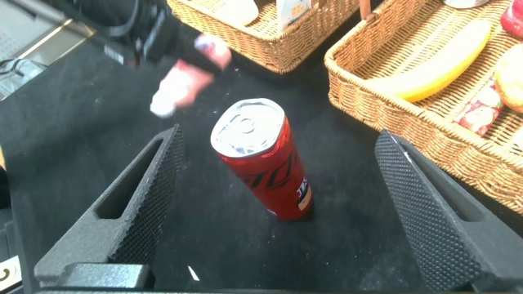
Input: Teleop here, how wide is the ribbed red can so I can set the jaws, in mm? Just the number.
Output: 52
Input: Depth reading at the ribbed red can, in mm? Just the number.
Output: 190
